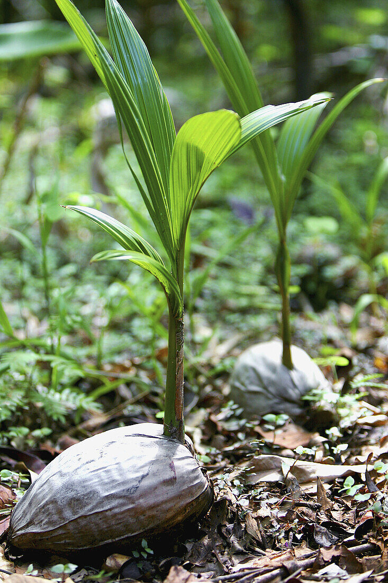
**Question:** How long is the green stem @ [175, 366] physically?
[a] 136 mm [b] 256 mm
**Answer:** b

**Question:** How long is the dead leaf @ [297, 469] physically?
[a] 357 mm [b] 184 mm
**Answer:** b

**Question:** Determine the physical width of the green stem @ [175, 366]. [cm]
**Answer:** 1.9 cm.

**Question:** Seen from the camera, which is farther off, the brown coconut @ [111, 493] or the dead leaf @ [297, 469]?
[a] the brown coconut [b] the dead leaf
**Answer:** b

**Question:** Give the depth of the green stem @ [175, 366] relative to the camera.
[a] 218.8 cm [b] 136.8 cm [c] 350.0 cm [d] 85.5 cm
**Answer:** d

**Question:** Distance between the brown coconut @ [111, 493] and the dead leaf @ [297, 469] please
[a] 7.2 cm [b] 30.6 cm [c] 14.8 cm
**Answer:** b

